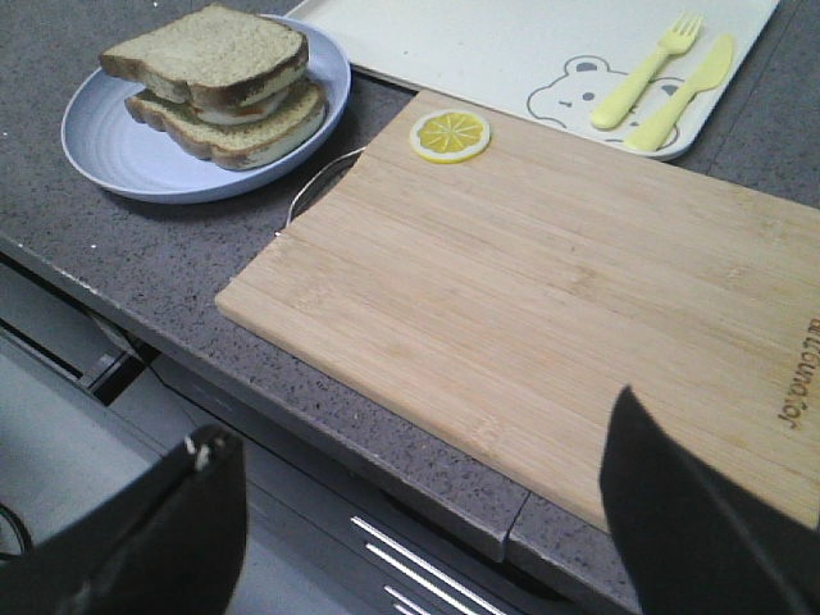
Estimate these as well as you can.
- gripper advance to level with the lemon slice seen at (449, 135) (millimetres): 368
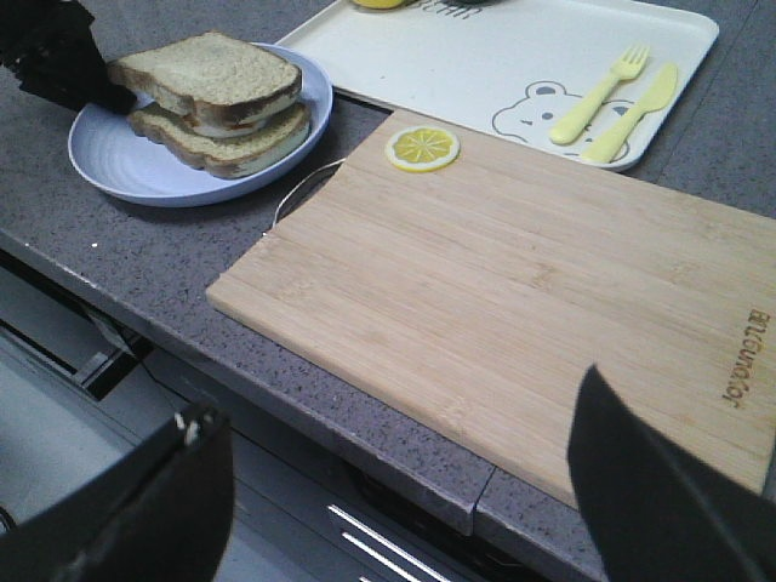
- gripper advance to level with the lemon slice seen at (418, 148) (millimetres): 381
